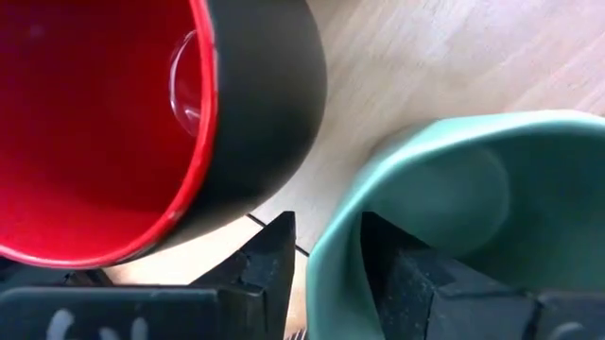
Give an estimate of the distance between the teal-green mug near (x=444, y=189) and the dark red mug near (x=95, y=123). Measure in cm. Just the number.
15.3
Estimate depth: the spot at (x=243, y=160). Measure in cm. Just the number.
6.3
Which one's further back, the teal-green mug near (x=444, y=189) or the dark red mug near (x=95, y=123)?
teal-green mug
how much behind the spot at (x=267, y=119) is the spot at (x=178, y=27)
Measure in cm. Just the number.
7.3
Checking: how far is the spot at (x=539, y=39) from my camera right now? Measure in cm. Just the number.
12.6
